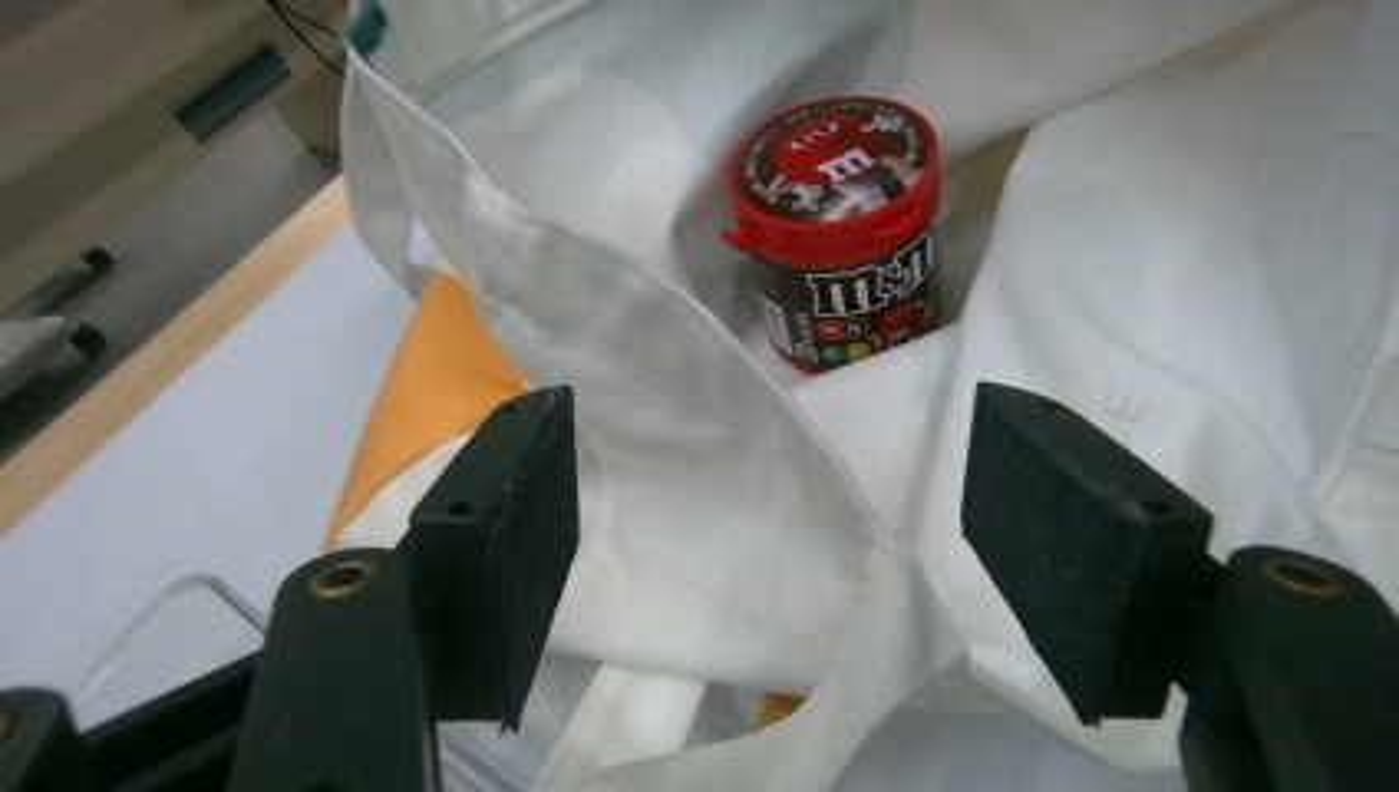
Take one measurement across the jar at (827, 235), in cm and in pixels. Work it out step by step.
Actual size ≈ 6.4 cm
Edges: (724, 235), (935, 235)
Apparent size = 935 − 724 = 211 px
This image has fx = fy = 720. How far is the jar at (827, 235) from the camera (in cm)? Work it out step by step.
Distance from the camera = focal length × actual size / apparent size = 720 × 6.4 / 211 = 21.8 cm
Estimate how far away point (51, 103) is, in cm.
106.0
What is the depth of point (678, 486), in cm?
17.1
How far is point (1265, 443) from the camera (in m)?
0.179
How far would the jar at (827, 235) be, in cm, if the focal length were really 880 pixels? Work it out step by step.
Distance from the camera = focal length × actual size / apparent size = 880 × 6.4 / 211 = 26.7 cm
